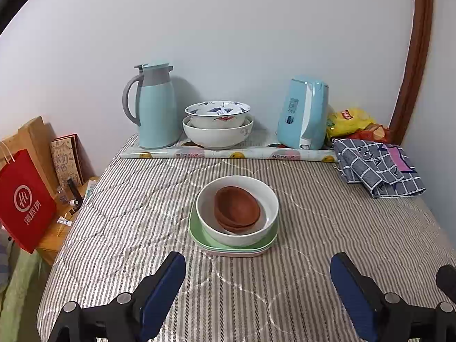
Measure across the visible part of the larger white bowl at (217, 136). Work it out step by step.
Physical span ≈ 16.9 cm
Edges: (185, 134), (251, 132)
Span in pixels = √((251 - 185)² + (134 - 132)²) = 66 px
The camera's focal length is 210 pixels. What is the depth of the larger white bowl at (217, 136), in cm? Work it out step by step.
Distance = focal length · physical span / span in pixels = 210 · 16.9 / 66 = 53.8 cm
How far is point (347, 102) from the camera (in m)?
0.65
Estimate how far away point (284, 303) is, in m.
0.27
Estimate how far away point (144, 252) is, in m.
0.31
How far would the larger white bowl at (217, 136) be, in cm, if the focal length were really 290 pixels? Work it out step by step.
Distance = focal length · physical span / span in pixels = 290 · 16.9 / 66 = 74.3 cm
